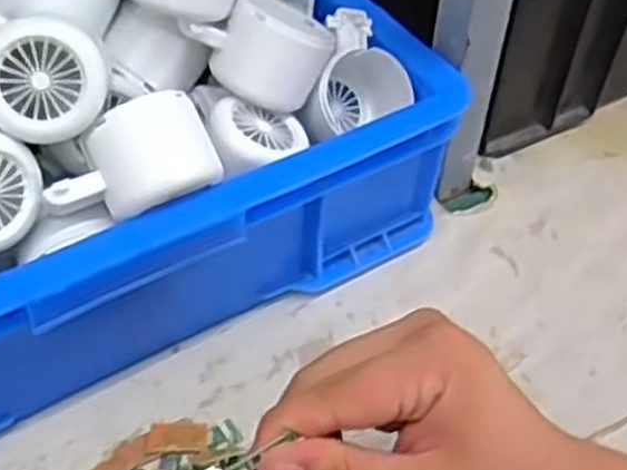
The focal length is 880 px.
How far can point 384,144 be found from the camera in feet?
1.553

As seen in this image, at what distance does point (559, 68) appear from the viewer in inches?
24.04

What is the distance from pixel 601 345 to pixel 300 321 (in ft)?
0.589

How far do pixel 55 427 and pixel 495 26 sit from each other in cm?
32.4

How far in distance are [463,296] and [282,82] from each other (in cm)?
17.5

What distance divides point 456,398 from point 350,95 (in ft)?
0.839

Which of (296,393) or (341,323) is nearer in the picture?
(296,393)

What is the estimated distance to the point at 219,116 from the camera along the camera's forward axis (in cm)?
46.2

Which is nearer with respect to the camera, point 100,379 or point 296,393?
point 296,393

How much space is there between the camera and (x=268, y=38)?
1.491 feet

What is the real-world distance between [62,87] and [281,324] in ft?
0.643

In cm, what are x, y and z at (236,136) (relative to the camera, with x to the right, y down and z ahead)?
(-3.9, -5.1, 45.5)

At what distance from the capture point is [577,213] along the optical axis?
23.21 inches

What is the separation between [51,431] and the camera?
474mm

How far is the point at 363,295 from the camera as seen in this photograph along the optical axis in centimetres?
53.4

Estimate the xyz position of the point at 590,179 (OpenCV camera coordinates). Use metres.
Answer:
(0.194, -0.039, 0.611)

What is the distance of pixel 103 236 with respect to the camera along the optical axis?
1.367ft

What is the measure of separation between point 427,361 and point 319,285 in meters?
0.202

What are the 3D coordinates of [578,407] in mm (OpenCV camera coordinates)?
(149, 96, 499)

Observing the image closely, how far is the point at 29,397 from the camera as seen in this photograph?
473 millimetres
